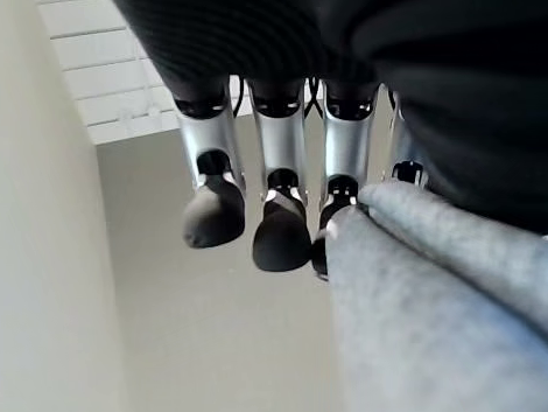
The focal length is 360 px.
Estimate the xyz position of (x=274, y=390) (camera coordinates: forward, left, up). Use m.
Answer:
(0.746, -0.001, -0.389)

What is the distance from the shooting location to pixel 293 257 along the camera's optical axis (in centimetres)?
13.2

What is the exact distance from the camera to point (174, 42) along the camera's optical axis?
0.090 meters

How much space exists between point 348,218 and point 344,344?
3.9 cm

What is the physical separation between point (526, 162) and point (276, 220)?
87 millimetres

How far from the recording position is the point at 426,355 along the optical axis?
5.8 centimetres

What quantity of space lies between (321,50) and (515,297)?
68 millimetres

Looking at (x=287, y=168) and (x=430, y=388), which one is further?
(x=287, y=168)

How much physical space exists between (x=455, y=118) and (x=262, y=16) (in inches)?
1.77

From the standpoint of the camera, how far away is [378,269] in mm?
81

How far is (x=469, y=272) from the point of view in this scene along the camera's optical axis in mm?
71

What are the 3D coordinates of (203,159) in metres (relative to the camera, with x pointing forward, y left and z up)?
(0.138, 0.025, 0.017)

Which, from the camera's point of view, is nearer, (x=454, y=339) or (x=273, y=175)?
(x=454, y=339)

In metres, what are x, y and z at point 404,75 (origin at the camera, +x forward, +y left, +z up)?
(0.064, -0.023, 0.023)

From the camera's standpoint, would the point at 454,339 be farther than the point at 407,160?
No

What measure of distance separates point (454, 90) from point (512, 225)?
0.119ft

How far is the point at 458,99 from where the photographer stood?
6.1 centimetres

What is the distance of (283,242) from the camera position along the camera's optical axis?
131mm

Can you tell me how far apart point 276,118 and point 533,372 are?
119mm

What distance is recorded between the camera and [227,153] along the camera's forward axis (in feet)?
0.457

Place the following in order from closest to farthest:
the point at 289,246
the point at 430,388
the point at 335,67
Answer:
1. the point at 430,388
2. the point at 335,67
3. the point at 289,246

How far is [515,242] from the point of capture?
2.61 inches

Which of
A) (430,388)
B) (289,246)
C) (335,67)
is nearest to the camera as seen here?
(430,388)
